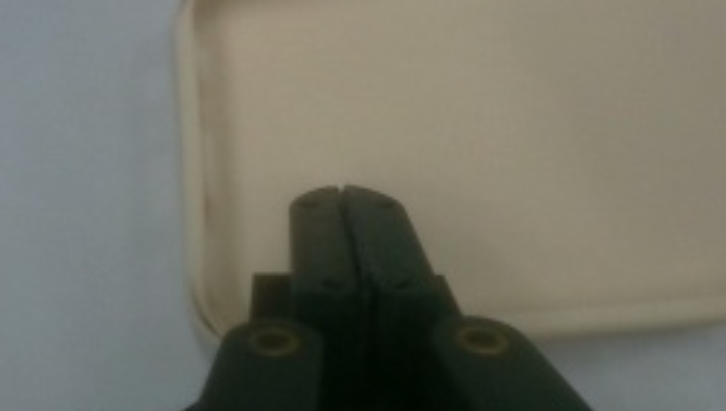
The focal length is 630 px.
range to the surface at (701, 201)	12.3 centimeters
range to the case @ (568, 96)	12.9 centimeters
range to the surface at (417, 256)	8.3 centimeters
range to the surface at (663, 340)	11.9 centimeters
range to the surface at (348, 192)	9.8 centimeters
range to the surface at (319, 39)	13.2 centimeters
